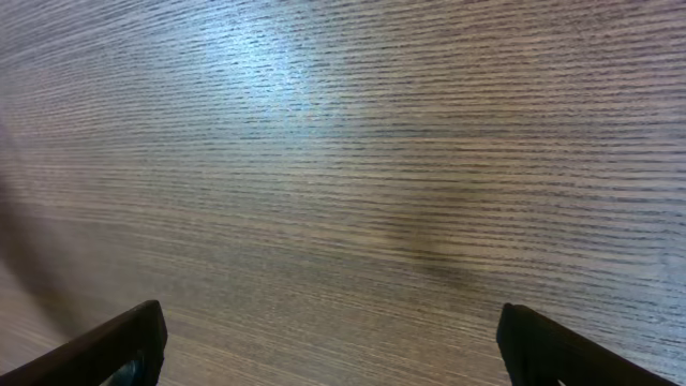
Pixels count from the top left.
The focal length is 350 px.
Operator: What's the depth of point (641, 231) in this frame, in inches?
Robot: Looks like 4.2 in.
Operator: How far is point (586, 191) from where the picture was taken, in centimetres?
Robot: Maybe 10.9 cm.
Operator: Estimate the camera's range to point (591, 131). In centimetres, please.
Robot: 10.3 cm from the camera.
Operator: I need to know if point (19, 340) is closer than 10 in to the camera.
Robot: No.
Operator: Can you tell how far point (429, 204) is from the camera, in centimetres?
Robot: 13.1 cm, roughly.
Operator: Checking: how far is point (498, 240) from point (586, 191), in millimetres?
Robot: I'd say 32 mm.
